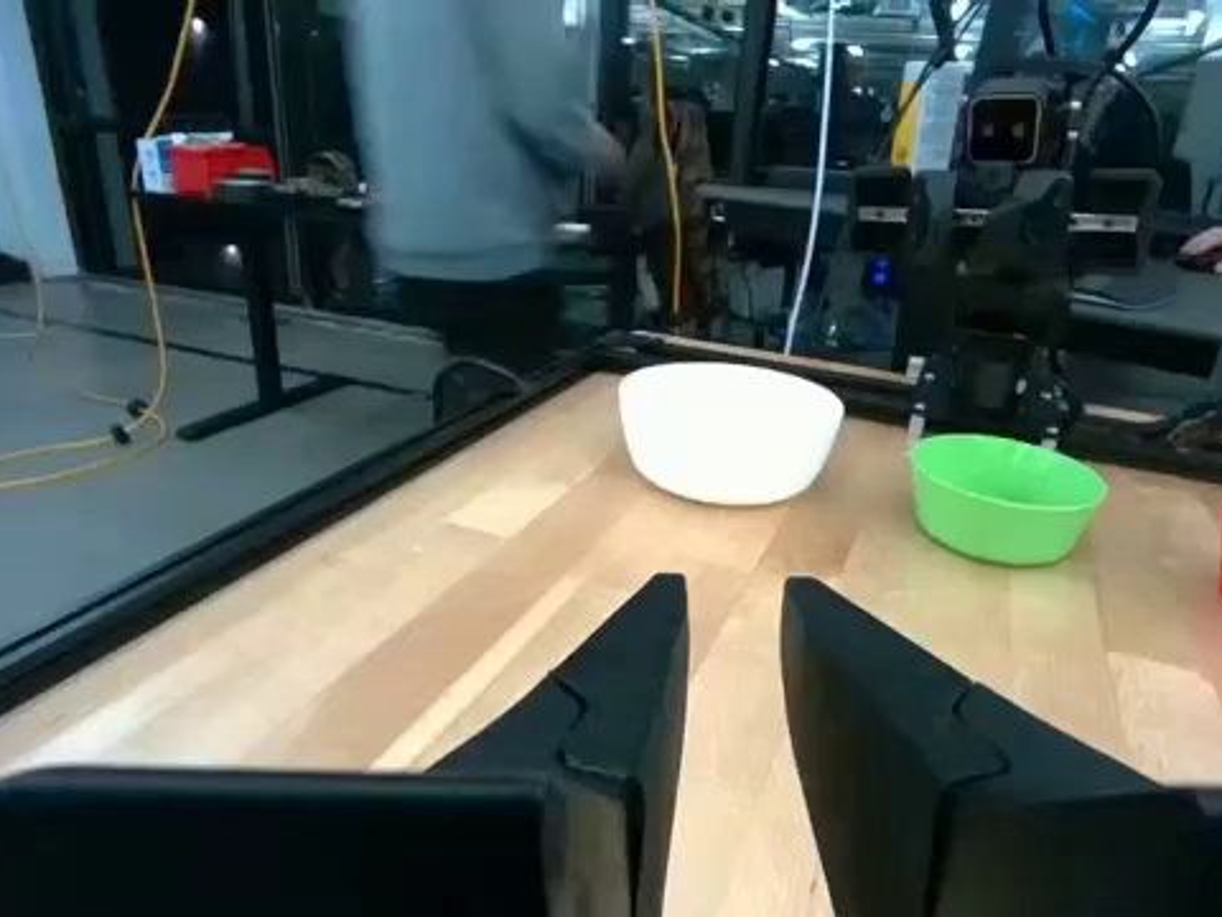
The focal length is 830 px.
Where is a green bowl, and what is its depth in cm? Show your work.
Position in the image: (983, 520)
Edges: (914, 483), (1091, 518)
Size in pixels = sqrt((1091 - 914)**2 + (518 - 483)**2) = 180 px
True size ~ 10.3 cm
Distance from the camera = focal length * true size / size in pixels = 830 * 10.3 / 180 = 47.5 cm
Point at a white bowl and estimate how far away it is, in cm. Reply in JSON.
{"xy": [701, 403], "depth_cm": 64.0}
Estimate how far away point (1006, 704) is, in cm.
7.0
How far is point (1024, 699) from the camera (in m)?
0.384
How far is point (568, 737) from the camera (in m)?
0.063
